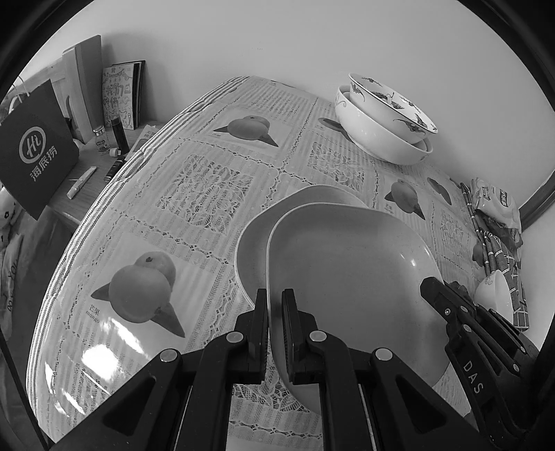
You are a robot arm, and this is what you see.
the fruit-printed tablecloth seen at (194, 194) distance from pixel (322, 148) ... 191 mm
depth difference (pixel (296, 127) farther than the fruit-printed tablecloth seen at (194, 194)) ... 94 mm
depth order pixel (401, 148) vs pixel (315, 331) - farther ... pixel (401, 148)
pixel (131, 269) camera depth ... 149 mm
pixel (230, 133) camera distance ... 252 mm
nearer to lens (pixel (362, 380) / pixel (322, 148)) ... pixel (362, 380)
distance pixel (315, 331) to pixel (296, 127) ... 297 mm
